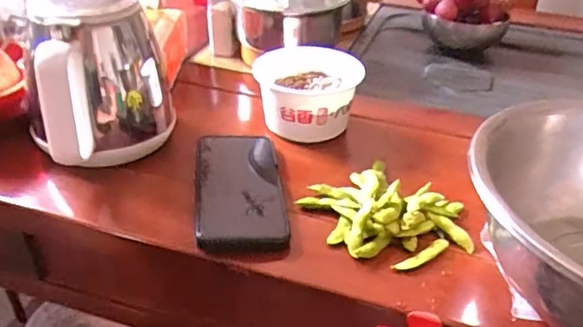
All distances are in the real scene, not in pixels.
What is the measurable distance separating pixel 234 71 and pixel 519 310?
480 millimetres

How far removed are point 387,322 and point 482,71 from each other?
47.4 cm

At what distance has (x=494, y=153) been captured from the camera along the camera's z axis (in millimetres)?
455

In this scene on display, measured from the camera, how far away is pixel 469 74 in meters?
0.759

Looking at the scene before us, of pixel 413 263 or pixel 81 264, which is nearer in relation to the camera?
pixel 413 263

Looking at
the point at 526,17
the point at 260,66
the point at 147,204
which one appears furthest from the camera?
the point at 526,17

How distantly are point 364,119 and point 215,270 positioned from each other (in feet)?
0.902

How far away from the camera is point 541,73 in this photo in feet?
2.587

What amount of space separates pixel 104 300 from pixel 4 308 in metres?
0.763

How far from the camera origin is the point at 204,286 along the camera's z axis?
0.473 meters

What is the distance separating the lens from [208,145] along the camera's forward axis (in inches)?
22.91

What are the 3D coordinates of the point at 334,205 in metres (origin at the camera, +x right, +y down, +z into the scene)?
(0.039, 0.038, 0.492)

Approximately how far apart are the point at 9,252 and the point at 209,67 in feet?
1.111

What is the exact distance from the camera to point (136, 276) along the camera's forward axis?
0.501 meters

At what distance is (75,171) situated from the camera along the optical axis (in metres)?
0.542

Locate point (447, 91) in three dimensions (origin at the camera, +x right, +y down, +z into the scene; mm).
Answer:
(207, -96, 709)

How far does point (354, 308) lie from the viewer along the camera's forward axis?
42.2cm

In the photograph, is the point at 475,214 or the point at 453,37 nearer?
the point at 475,214

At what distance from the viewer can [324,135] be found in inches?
23.20

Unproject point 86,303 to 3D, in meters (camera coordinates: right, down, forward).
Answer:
(-0.205, 0.140, 0.556)

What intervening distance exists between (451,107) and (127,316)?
442 mm

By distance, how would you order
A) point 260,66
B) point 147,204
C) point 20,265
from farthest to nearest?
point 260,66 > point 20,265 > point 147,204

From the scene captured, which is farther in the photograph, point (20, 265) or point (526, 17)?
point (526, 17)
